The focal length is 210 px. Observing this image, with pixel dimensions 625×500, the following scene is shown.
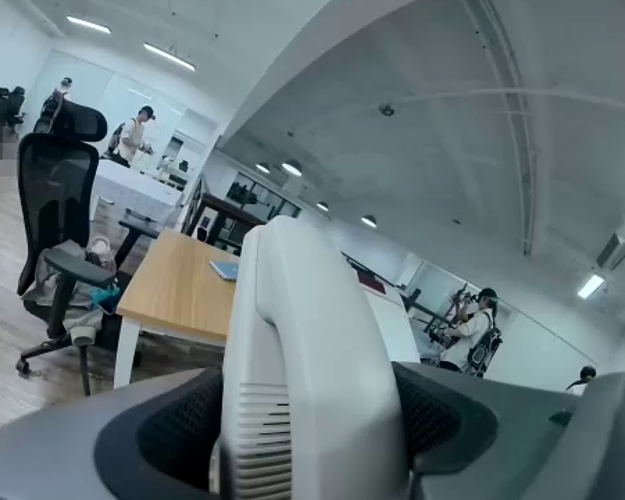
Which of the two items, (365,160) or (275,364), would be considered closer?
(275,364)

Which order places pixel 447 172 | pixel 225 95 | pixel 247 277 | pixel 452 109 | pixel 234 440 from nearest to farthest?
pixel 234 440
pixel 247 277
pixel 452 109
pixel 447 172
pixel 225 95

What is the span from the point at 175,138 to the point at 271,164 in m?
2.745

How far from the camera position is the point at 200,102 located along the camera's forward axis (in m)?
3.940

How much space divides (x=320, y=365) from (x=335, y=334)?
13mm

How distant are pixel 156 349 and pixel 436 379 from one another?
1.520 metres

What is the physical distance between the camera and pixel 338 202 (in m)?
6.044

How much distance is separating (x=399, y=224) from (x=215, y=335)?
5.778 metres

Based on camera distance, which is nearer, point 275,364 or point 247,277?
point 275,364

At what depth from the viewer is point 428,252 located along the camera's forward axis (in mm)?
5180

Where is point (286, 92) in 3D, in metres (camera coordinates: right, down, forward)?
(-0.428, -2.915, 3.392)

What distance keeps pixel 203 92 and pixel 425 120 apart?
4.585 m

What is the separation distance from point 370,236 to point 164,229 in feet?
18.320

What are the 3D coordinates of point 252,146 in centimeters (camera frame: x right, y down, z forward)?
(-166.8, -296.3, 553.4)

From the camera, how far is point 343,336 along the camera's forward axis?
73 millimetres

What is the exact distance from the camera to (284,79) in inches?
62.43

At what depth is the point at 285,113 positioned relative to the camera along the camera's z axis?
400.9 centimetres

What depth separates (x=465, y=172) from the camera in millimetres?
3192

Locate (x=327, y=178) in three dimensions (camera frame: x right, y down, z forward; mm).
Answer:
(423, -2036, 5855)

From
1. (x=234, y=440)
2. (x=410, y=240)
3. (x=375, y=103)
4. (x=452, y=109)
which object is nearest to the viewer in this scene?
(x=234, y=440)

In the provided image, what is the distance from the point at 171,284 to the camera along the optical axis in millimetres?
602

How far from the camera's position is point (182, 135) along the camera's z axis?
162.61 inches
